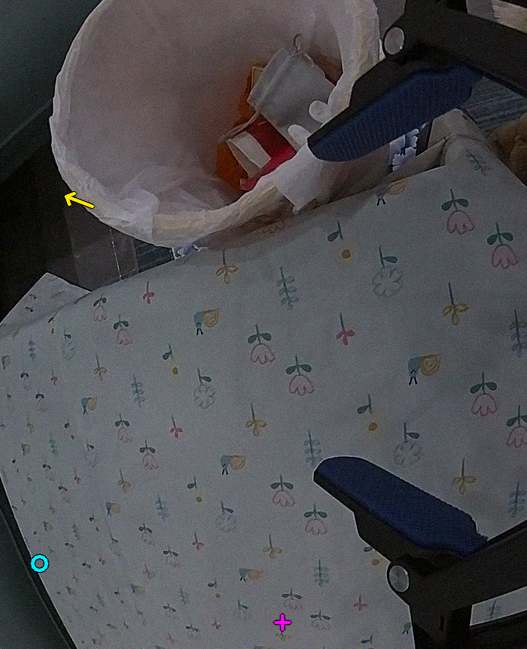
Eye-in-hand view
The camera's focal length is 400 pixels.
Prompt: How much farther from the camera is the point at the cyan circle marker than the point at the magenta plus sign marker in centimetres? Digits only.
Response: 13.0

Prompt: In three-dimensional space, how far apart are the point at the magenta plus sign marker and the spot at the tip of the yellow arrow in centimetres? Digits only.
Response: 98.8

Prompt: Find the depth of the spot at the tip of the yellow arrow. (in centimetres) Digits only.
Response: 87.9

